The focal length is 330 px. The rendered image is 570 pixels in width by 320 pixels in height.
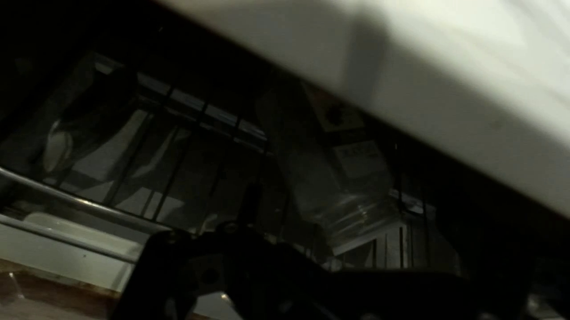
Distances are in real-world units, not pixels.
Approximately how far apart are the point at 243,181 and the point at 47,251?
0.378ft

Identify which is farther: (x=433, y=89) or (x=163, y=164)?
(x=163, y=164)

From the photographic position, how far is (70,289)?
0.16m

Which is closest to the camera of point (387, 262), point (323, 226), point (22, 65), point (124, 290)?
point (124, 290)

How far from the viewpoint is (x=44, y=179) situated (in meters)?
0.17

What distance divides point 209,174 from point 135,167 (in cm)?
4.5

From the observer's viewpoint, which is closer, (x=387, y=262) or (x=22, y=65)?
(x=22, y=65)

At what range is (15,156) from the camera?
0.15 m

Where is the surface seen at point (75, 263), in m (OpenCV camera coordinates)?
(-0.104, 0.050, 0.160)

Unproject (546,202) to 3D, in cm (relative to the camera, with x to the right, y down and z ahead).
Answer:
(5.5, 0.9, 6.9)

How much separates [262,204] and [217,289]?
114mm

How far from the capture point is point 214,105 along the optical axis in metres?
0.21

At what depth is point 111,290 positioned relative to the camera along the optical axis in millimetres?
163

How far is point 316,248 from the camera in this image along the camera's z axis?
234mm

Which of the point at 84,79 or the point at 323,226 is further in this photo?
the point at 84,79

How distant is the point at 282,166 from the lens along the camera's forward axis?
7.25 inches

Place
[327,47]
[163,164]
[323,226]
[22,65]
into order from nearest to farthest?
[327,47] < [22,65] < [323,226] < [163,164]

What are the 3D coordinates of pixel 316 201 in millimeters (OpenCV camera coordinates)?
(14, 20, 163)

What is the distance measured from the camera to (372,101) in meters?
0.06

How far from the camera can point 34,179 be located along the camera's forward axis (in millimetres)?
132

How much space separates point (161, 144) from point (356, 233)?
13.9 centimetres

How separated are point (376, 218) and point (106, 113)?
0.17 meters

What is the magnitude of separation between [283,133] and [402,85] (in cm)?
12.9
